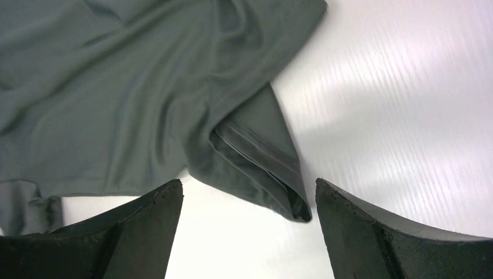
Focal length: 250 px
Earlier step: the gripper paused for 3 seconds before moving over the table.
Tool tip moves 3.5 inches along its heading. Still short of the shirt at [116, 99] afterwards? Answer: yes
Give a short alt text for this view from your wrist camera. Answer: Dark rumpled fabric on a white surface
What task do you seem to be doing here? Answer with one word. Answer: Folding
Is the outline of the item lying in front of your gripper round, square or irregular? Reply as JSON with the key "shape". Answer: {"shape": "irregular"}
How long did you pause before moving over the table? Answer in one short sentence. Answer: I paused for 3 seconds.
